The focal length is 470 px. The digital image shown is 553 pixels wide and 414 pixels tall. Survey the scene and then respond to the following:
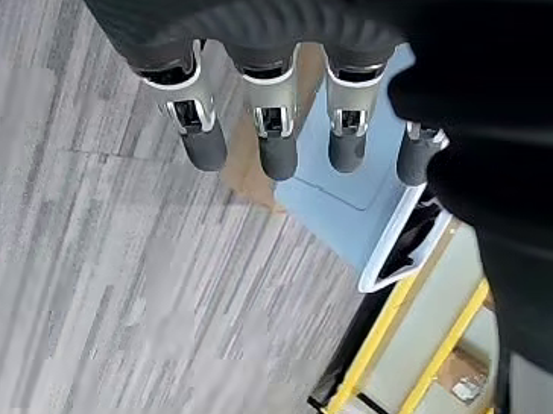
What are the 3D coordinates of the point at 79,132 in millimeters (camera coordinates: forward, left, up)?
(728, 284, 105)

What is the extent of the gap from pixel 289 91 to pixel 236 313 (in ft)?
4.062

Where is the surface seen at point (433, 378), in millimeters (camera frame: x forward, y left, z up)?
(2164, -754, -823)

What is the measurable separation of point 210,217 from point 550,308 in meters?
1.010

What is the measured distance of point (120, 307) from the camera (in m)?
0.978

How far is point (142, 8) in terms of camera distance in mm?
87

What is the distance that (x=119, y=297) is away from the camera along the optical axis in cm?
96.3

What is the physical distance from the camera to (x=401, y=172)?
0.193 metres

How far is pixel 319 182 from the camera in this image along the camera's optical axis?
0.845m

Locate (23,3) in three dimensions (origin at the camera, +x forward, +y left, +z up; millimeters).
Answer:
(599, 289, 231)

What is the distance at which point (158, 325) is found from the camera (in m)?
1.098

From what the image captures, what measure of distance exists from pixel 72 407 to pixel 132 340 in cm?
18.7

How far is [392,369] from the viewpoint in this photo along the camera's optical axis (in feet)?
7.737

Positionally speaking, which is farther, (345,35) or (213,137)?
(213,137)

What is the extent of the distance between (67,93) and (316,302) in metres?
1.258

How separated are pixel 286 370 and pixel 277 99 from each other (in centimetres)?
186.9

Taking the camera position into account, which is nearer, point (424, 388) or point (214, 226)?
point (214, 226)

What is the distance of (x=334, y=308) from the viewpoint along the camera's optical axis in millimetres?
1935

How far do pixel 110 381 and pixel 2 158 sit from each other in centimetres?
61.4

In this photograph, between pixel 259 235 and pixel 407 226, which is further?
pixel 259 235

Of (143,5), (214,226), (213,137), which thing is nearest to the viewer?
(143,5)

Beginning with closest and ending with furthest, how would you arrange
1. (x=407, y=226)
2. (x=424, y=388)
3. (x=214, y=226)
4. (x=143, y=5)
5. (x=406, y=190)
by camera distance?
(x=143, y=5) → (x=406, y=190) → (x=407, y=226) → (x=214, y=226) → (x=424, y=388)

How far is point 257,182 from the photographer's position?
0.952 m
